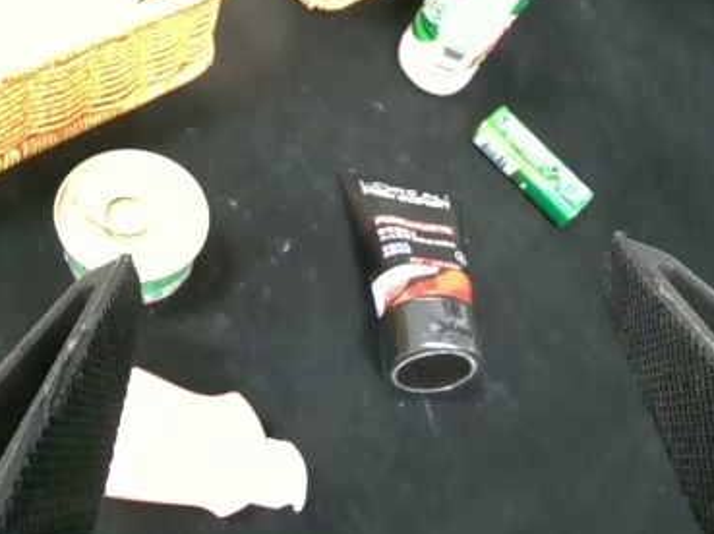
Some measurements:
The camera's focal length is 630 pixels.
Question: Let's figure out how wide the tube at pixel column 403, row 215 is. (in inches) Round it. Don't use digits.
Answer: two inches

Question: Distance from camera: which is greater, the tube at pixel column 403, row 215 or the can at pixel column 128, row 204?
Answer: the tube

